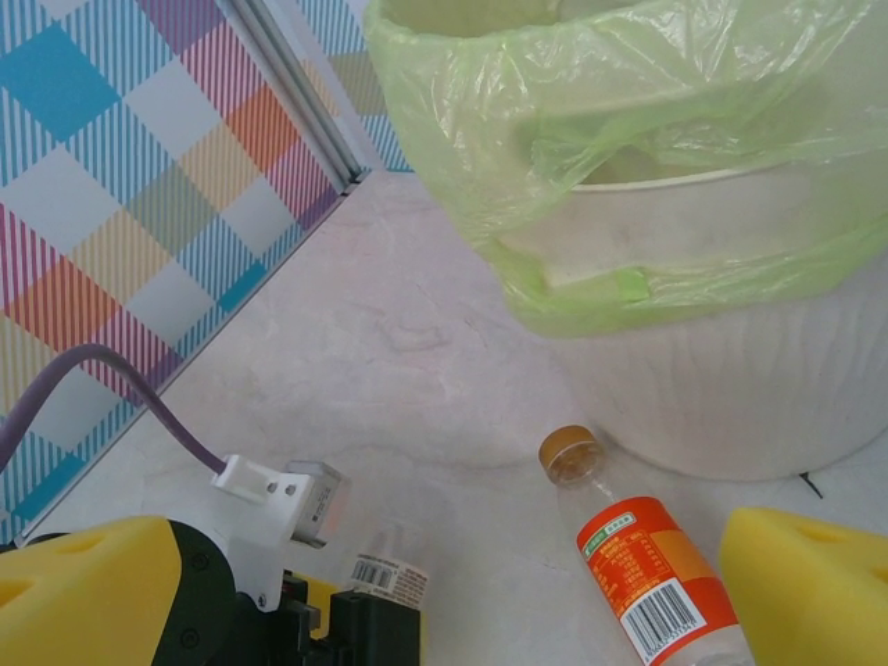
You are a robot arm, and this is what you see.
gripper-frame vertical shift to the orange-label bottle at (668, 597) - down: 15.3 cm
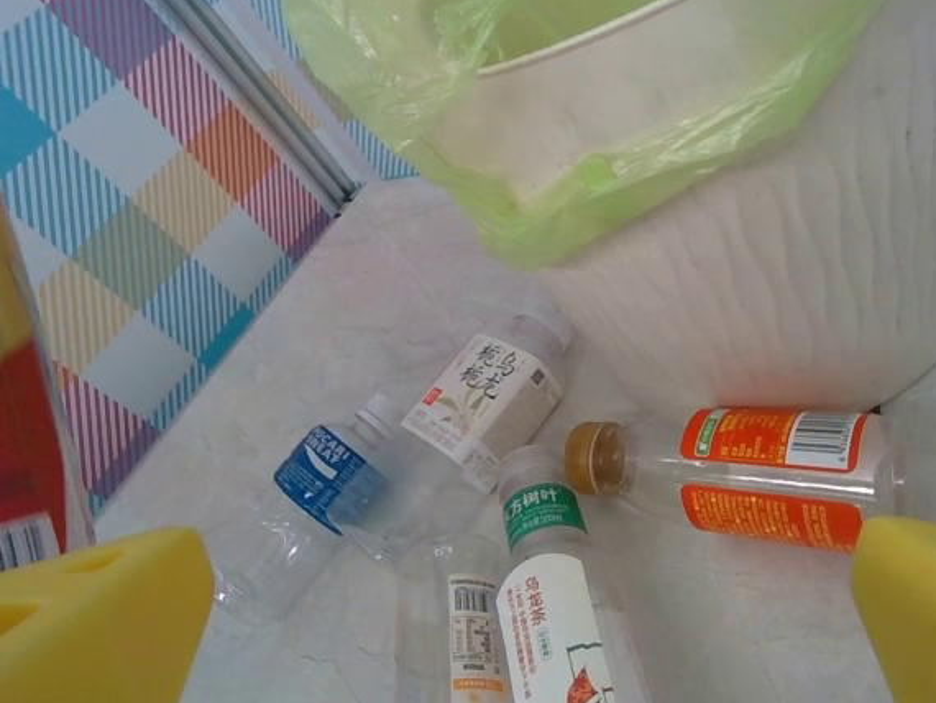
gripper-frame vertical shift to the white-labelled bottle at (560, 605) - down: 15.5 cm
